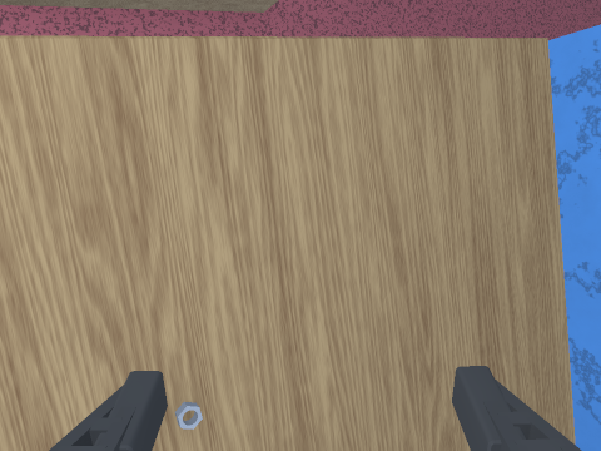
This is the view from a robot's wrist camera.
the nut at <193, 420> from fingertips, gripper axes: Left 8.1cm; down 18.3cm; forward 18.0cm.
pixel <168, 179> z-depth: 34.5cm.
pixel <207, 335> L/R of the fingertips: Left.
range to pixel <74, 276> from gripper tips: 24.8cm.
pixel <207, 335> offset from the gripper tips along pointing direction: 20.8cm.
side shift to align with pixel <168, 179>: Left 9.5cm.
